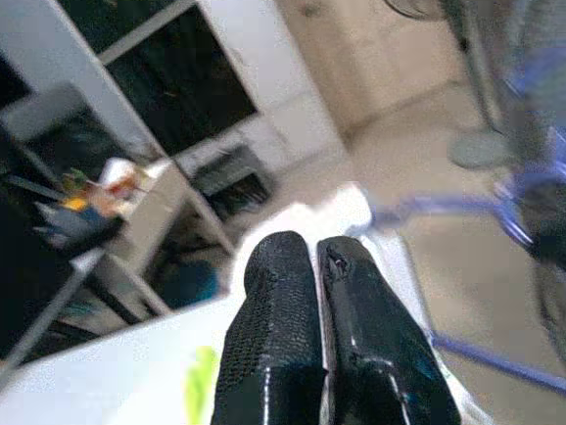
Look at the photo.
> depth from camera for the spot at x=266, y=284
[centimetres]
~7.1 cm.
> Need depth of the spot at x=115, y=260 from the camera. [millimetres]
~1084 mm.
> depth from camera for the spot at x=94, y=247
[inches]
~41.1 in.
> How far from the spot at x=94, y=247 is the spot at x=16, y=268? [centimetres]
~20.6 cm.
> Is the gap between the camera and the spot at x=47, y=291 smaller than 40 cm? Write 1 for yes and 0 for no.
0
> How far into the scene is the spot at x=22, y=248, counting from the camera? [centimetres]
~88.4 cm.
